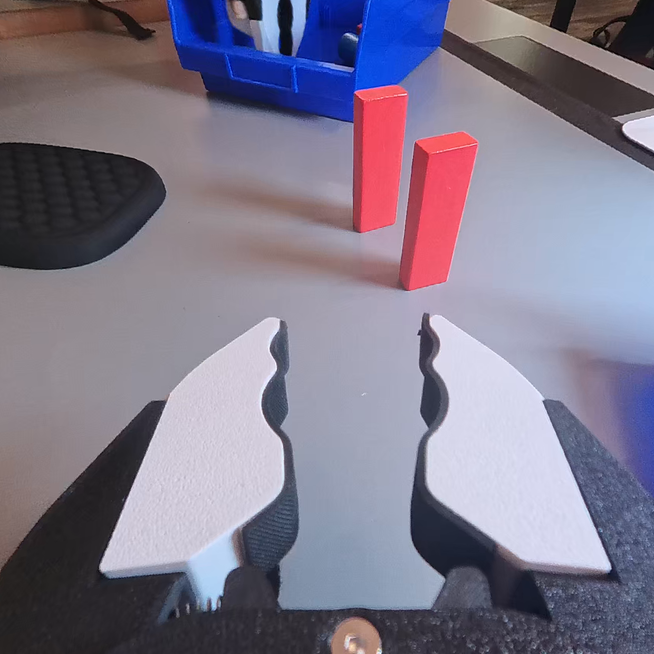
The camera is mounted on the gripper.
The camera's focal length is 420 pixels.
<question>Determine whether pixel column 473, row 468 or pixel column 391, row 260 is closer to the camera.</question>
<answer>pixel column 473, row 468</answer>
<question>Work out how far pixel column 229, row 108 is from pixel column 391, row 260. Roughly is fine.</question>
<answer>0.29 meters</answer>
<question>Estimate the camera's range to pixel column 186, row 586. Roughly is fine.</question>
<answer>0.06 meters</answer>
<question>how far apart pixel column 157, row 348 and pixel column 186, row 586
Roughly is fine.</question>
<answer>0.20 meters</answer>
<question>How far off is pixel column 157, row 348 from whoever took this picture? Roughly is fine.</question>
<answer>0.25 meters</answer>
